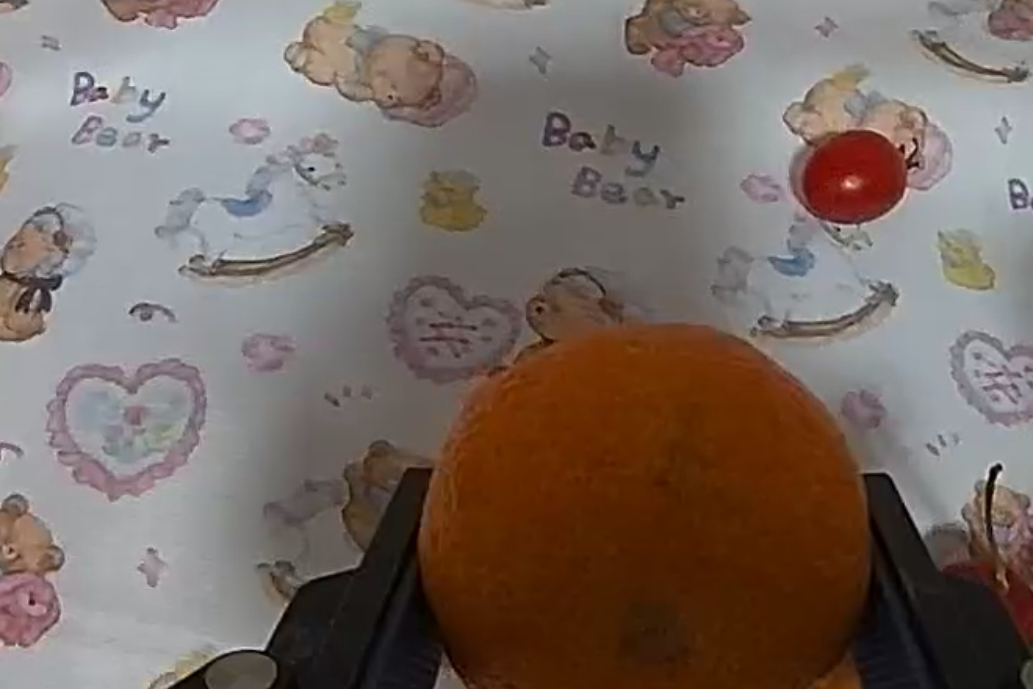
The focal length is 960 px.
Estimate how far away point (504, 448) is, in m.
0.096
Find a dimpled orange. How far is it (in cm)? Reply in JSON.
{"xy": [645, 517], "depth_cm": 9.1}
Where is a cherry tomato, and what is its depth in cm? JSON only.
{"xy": [855, 171], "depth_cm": 23.2}
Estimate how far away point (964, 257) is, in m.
0.244
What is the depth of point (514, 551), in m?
0.091
